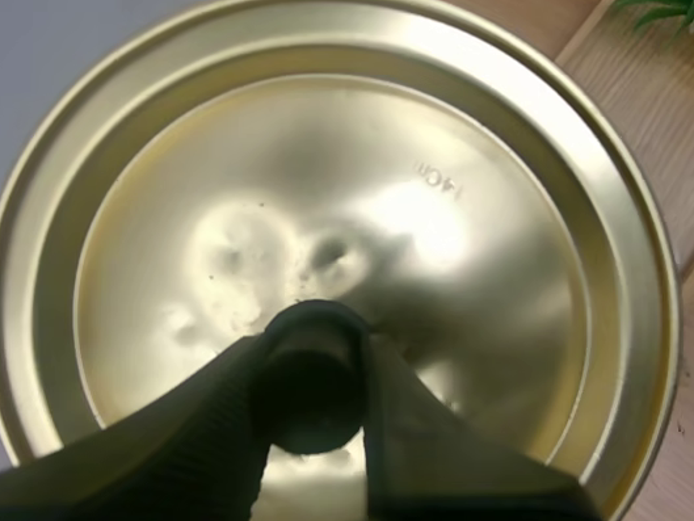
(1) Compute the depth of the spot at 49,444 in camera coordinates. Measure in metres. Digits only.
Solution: 0.137
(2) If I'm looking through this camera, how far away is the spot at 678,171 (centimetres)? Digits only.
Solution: 33.5
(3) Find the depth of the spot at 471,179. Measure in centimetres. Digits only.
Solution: 13.0
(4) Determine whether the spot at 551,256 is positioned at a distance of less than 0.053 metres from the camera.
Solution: No
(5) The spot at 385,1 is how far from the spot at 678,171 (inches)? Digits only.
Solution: 12.2
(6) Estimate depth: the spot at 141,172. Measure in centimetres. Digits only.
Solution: 13.7
